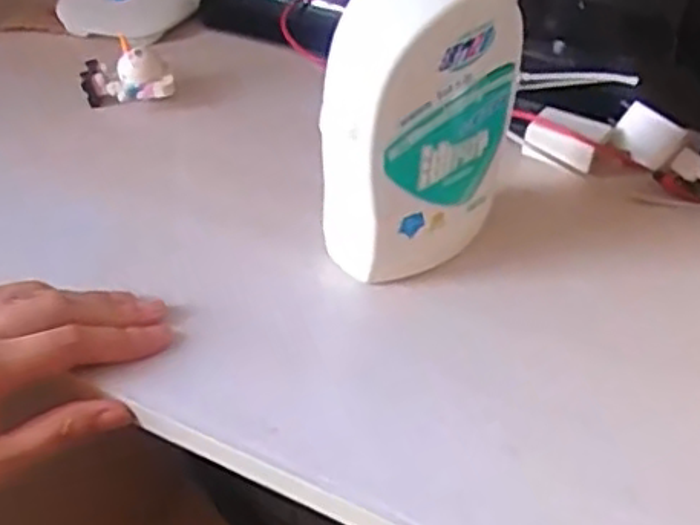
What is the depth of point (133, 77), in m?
0.565
